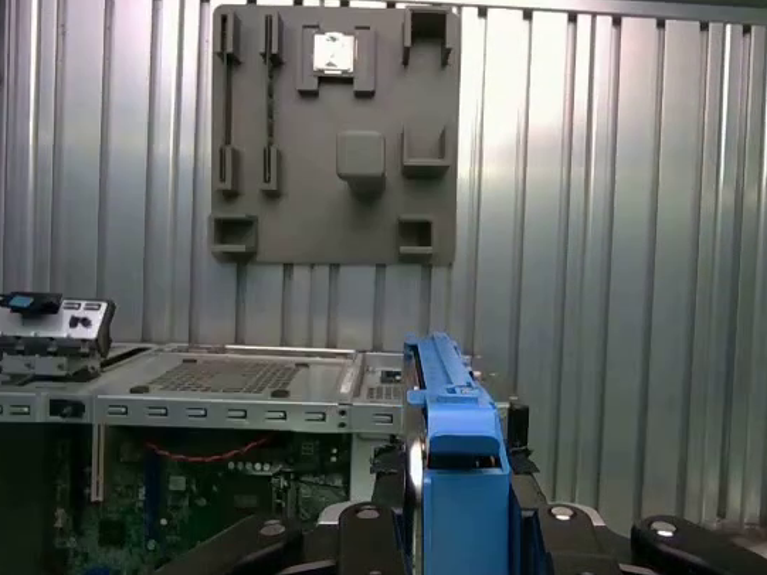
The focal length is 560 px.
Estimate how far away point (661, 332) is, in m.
0.498
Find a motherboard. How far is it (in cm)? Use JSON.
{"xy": [177, 485], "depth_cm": 46.7}
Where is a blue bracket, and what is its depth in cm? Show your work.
Location: (467, 473)
Edge pixels: (427, 460), (504, 453)
Span in pixels = sqrt((504 - 427)^2 + (460 - 453)^2) = 77 px
Physical span: about 1.9 cm
Distance = focal length * physical span / span in pixels = 560 * 1.9 / 77 = 13.8 cm
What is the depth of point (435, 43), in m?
0.480
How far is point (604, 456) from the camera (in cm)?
49.9
